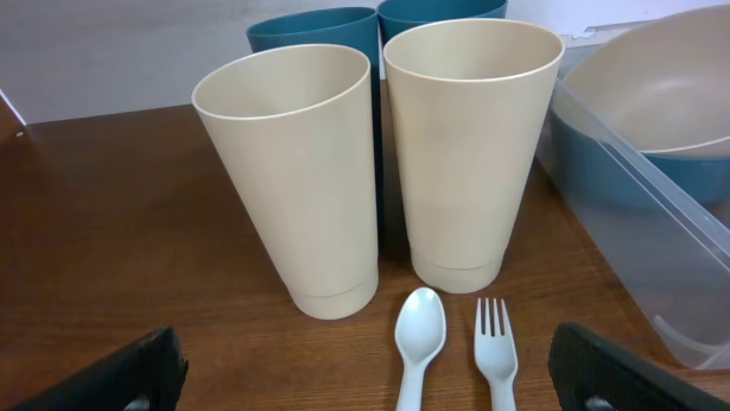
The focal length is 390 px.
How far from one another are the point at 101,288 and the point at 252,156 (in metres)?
0.249

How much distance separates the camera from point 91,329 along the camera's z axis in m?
0.297

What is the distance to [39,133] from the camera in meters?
0.598

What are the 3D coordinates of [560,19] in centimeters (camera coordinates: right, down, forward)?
(28.4, -27.0, 55.2)

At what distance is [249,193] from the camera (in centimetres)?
19.8

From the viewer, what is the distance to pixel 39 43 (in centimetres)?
56.1

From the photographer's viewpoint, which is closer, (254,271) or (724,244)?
(724,244)

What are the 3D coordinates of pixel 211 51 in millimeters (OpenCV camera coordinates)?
(-226, -227, 571)

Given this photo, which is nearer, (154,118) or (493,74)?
(493,74)

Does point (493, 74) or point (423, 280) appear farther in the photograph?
point (423, 280)

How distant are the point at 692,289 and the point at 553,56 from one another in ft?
0.469

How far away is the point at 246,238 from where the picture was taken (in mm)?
356

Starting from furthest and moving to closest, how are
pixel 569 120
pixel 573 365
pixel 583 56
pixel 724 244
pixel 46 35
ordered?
1. pixel 46 35
2. pixel 583 56
3. pixel 569 120
4. pixel 724 244
5. pixel 573 365

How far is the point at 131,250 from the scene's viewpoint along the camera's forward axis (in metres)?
0.363

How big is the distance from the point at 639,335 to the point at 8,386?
16.72 inches

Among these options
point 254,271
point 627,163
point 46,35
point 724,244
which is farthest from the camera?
point 46,35

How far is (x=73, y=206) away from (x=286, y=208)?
1.210ft

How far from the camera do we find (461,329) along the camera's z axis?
0.259 m

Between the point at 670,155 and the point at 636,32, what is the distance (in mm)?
159

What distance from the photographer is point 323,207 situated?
202mm

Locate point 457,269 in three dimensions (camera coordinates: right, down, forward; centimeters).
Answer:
(6.3, 4.3, 26.2)

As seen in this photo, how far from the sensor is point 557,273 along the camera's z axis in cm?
28.5

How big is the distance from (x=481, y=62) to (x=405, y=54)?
0.167 ft
